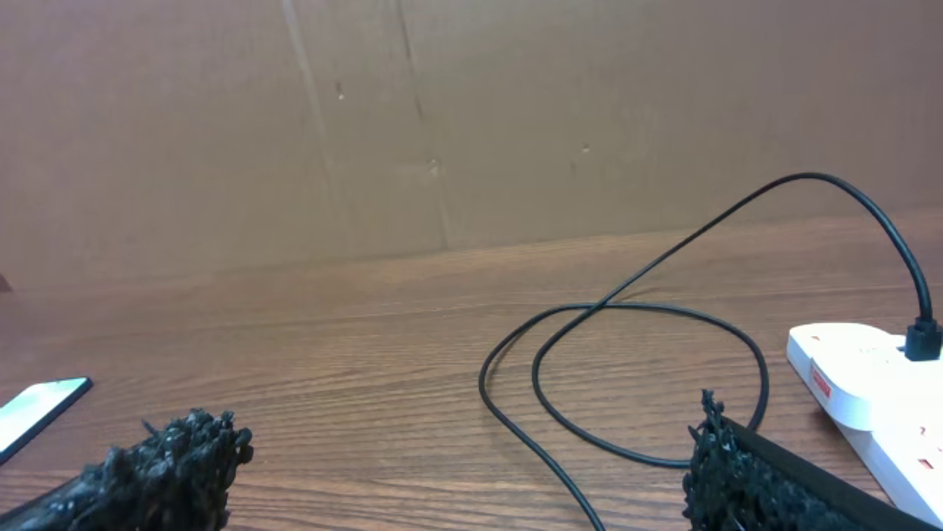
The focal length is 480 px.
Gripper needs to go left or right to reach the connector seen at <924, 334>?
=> Right
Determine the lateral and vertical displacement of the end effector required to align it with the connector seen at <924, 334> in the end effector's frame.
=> 24.5 cm to the right, 7.0 cm down
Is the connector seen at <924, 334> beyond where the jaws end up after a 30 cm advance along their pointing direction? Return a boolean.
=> False
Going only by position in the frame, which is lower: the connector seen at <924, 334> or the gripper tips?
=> The gripper tips
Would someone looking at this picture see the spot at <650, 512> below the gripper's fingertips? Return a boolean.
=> True
